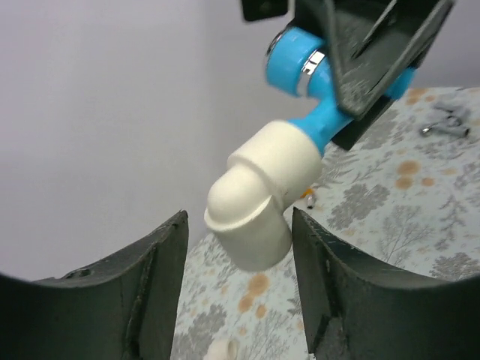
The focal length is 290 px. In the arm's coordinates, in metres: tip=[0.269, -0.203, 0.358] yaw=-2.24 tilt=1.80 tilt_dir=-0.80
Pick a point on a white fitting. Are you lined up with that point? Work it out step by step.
White fitting: at (272, 169)
Spot straight below the gripper: below the image
Gap right in the image ≈ 0.029 m
Gap up in the image ≈ -0.005 m (measured parallel to the ground, though from here the point appears above the landing spot)
Image right, in the arm's axes = (cos(yaw), sin(yaw)) = (cos(-2.24), sin(-2.24)) = (-0.620, -0.784)
Image up, in the arm's axes = (-sin(yaw), cos(yaw)) = (0.784, -0.620)
Move = gap right × image right + gap up × image up = 0.029 × (-0.620, -0.784) + (-0.005) × (0.784, -0.620) = (-0.022, -0.020) m
New position = tip + move = (0.269, -0.203) + (-0.022, -0.020) = (0.247, -0.223) m
Length of the move = √((-0.022)² + (-0.020)²) = 0.030 m
Lined up (within 0.02 m)? 0.030 ≥ 0.02, so no
